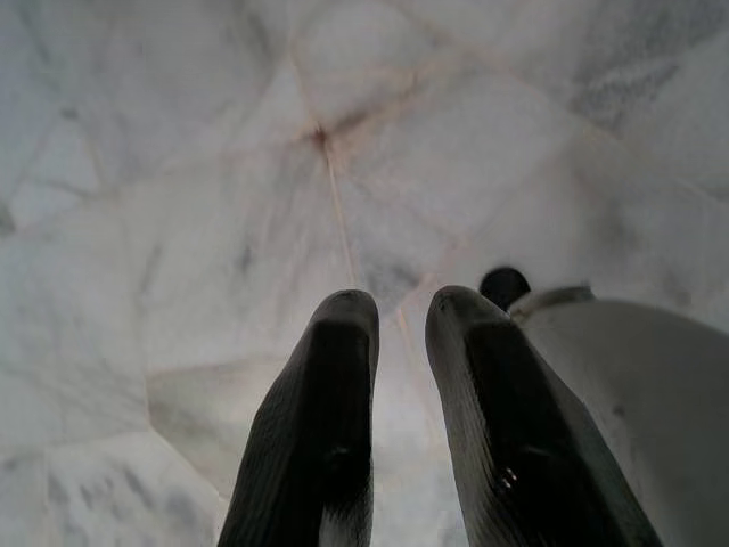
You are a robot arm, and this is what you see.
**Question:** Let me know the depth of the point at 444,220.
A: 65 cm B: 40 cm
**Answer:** A

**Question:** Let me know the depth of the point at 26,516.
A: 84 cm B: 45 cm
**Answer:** A

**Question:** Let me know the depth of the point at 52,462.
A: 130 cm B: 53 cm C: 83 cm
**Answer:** C

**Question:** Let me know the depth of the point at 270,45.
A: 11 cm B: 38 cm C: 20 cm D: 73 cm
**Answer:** D

